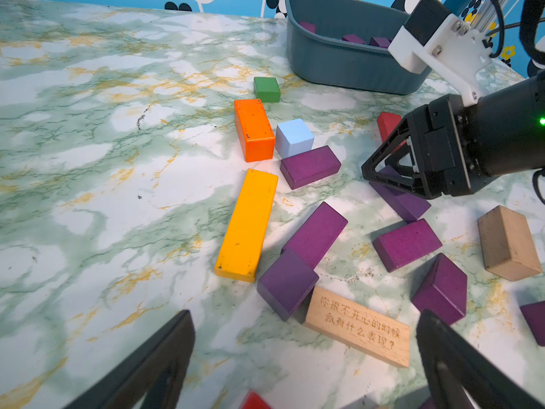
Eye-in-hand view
If detections are sorted by top-left-origin y in ascending order, which comes first, the long purple bar at column 309, row 166 or the purple cube at column 288, row 280?
The long purple bar
Which of the purple cube at column 288, row 280 or the long purple bar at column 309, row 166 would a ball rolled straight from the camera at constant speed hit first, if aimed at each in turn?
The purple cube
